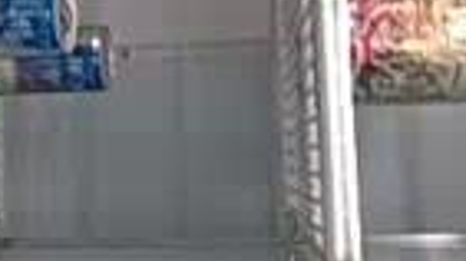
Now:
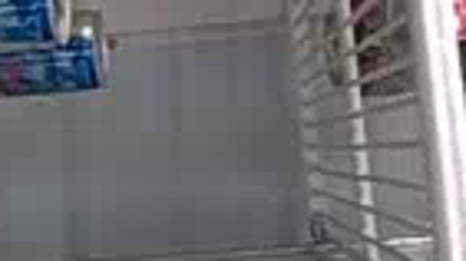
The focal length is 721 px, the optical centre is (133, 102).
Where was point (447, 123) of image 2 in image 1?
[338, 127]
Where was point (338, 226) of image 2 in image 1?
[301, 218]
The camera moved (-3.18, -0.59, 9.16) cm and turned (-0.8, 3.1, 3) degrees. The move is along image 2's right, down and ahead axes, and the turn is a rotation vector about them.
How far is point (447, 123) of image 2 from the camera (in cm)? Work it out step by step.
Same point in image 1: (338, 127)
Lens distortion: small
Without the rotation = (338, 127) rotated by (0.8, -3.1, -3) degrees = (297, 107)
Disparity in x = 297 - 447 = -150 px
Pixels from centre = 297 - 133 = 164 px
Depth = (focal length * move right - pixels from centre * move ahead) / disparity = (721 * (-3.18) - 164 * 9.16) / (-150) = (-2292.78 - 1502.24) / (-150) = -3795.02 / (-150) = 25.3 cm
